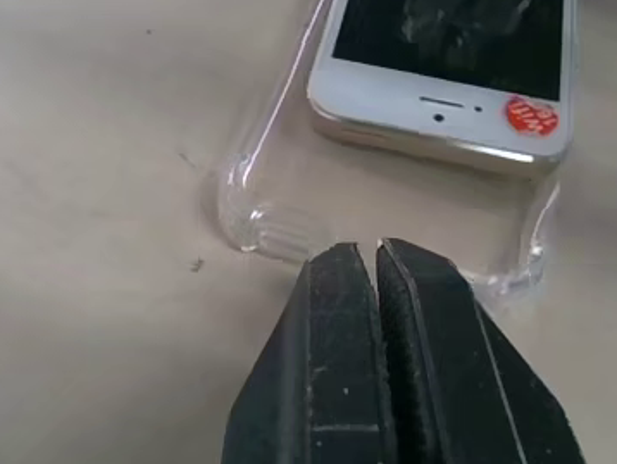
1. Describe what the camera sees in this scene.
A white smartphone with a round red sticker on its front lies at the top of the view, partly cut off by the edge. It rests on or in a clear plastic case or tray on a plain beige surface. Two dark gripper jaws reach up from the bottom, nearly closed, with their tips near the edge of the clear plastic.
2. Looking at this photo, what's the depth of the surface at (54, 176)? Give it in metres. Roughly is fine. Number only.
0.13
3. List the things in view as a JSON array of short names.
["smartphone", "round sticker", "clear plastic case or tray", "gripper jaws", "flat surface"]
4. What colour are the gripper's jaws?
Black or dark grey
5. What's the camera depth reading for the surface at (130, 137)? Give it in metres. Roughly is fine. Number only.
0.13
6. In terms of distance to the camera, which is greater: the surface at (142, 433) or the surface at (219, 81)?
surface at (219, 81)
